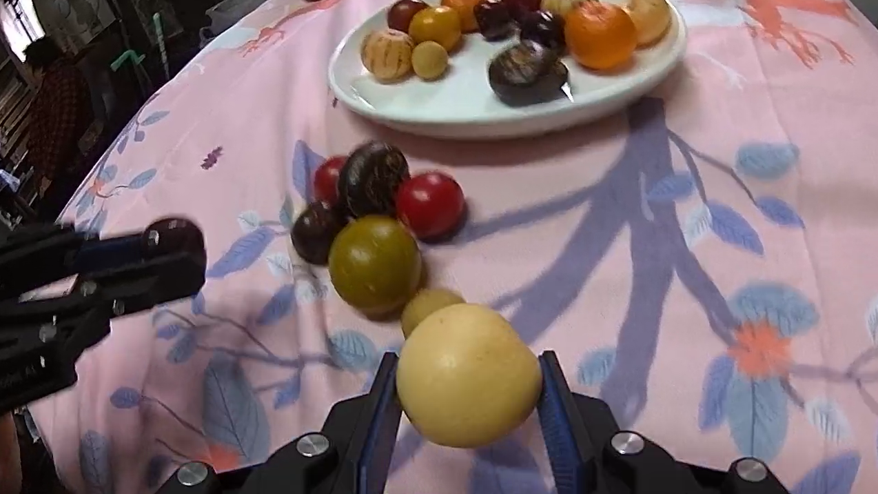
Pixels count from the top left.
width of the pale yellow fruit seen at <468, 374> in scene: 37mm.
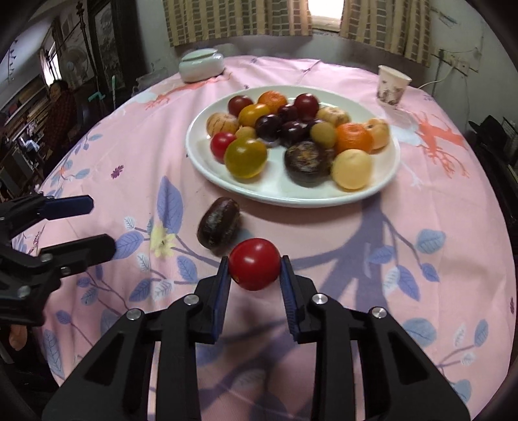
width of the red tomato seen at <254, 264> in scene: 30mm.
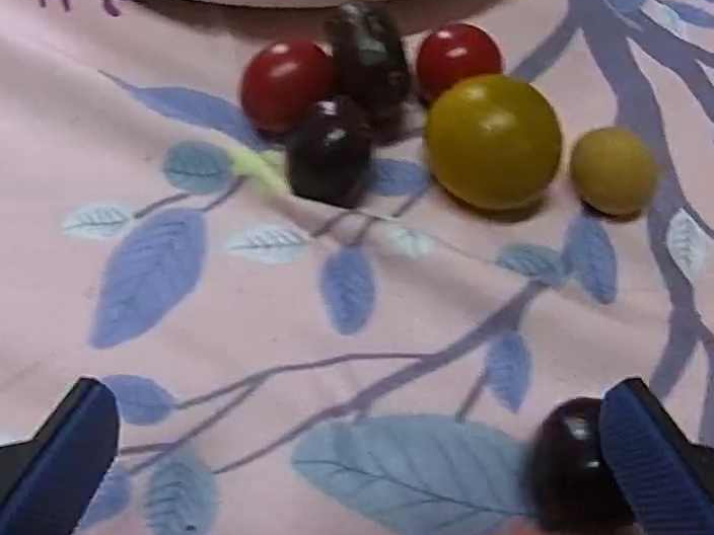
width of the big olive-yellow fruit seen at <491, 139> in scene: 39mm.
